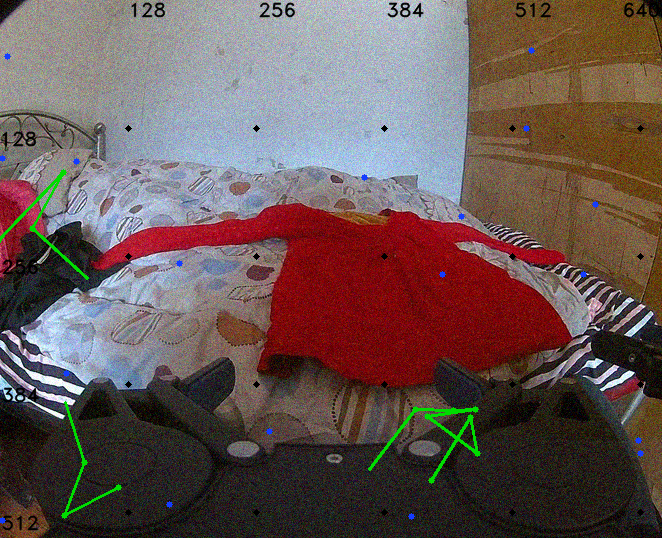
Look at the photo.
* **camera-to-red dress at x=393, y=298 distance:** 38.9 centimeters.
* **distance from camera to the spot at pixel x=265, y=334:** 34.1 centimeters.
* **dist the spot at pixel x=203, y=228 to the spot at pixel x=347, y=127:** 124.1 centimeters.
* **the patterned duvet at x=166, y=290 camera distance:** 41.2 centimeters.
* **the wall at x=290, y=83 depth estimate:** 142.7 centimeters.
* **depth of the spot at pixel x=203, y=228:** 62.7 centimeters.
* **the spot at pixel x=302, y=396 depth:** 28.7 centimeters.
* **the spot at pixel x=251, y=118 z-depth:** 149.3 centimeters.
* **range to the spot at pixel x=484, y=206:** 145.4 centimeters.
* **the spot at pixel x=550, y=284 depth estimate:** 46.0 centimeters.
